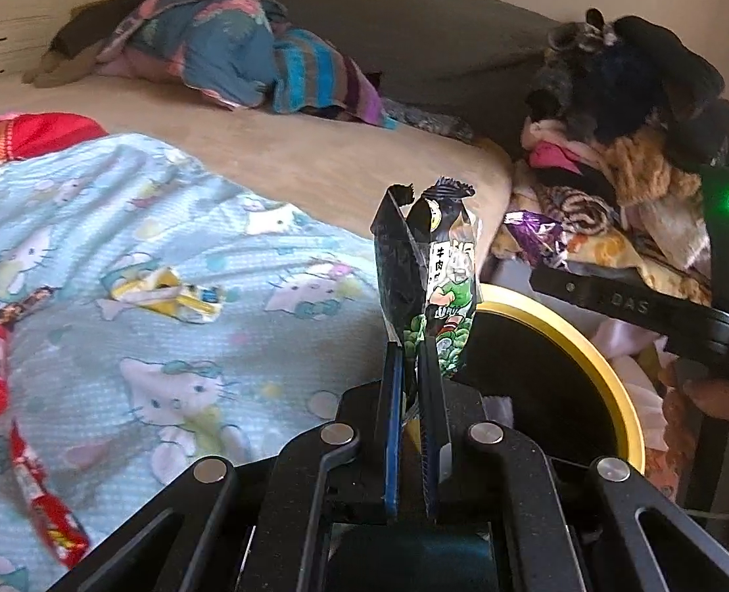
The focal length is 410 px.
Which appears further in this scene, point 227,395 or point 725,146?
point 725,146

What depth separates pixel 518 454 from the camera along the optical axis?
7.1cm

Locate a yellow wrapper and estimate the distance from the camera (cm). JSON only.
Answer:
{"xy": [167, 296], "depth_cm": 33.7}

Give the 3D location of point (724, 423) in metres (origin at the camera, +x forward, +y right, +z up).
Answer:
(0.144, 0.189, -0.076)

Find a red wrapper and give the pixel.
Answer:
(45, 504)

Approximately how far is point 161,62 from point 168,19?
0.509ft

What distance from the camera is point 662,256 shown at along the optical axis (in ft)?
2.886

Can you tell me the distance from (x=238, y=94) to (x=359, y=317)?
0.908 metres

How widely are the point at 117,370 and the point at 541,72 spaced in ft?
3.979

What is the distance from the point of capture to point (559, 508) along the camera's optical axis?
0.184ft

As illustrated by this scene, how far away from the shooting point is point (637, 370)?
70.2 centimetres

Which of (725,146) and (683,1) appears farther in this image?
(683,1)

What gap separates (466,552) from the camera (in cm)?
22.1

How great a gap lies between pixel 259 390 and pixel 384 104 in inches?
55.85

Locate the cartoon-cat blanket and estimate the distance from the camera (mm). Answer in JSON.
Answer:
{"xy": [154, 249], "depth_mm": 402}

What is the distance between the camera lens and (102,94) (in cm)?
97.3

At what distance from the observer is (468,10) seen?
133.1cm

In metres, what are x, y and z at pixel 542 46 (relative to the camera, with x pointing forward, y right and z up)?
(1.236, 0.675, 0.961)

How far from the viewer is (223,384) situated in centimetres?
28.6

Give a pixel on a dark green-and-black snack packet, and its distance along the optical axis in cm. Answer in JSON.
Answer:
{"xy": [438, 281], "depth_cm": 12.2}

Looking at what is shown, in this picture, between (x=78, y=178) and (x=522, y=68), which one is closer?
(x=78, y=178)
